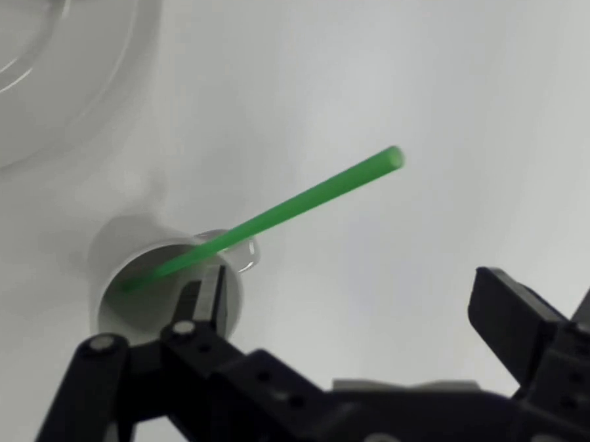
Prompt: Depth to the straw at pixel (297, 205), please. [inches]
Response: 7.1 inches

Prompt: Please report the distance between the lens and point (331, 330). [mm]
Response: 482 millimetres

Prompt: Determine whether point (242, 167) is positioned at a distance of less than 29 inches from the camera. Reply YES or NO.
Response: YES

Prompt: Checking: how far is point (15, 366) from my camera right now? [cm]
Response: 31.2 centimetres

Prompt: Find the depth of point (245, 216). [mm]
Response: 386 millimetres

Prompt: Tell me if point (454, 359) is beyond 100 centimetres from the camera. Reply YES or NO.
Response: NO

